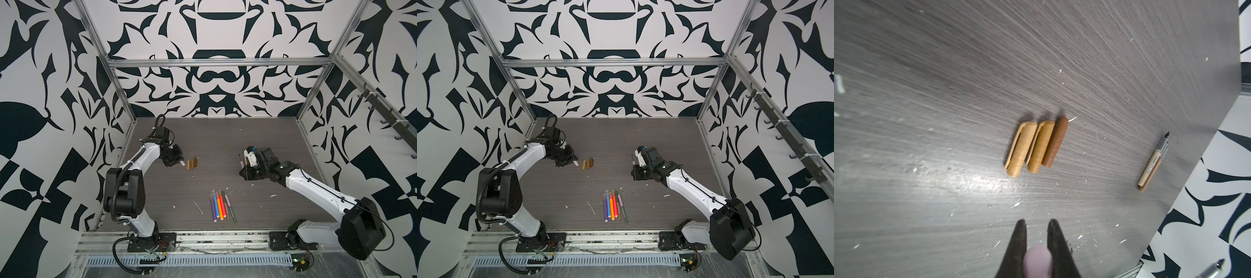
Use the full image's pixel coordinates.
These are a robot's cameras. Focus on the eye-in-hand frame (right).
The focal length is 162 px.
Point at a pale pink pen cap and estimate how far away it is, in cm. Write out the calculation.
Position in the image: (1036, 260)
Edge pixels: (1023, 266), (1052, 266)
Span in pixels = 1052 − 1023 = 29 px
True span ≈ 1.1 cm
Depth = focal length × true span / span in pixels = 162 × 1.1 / 29 = 6.1 cm
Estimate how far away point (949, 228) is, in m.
0.166
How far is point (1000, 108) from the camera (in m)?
0.148
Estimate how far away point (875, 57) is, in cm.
9.9
